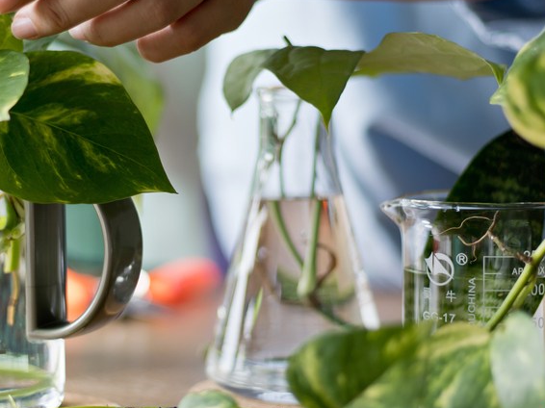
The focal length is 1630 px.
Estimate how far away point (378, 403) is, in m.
0.614
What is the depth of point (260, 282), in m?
0.813
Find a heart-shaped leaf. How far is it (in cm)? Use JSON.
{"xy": [64, 137], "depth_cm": 69.7}
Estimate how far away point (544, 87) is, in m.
0.581
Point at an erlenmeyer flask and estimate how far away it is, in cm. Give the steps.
Pixel: (287, 256)
Edges: (267, 399), (308, 106)
Span in the image = sqrt((308 - 267)^2 + (399 - 106)^2) = 296 px
Real span: about 14.8 cm
Depth = focal length * real span / span in the image = 1630 * 14.8 / 296 = 81.5 cm
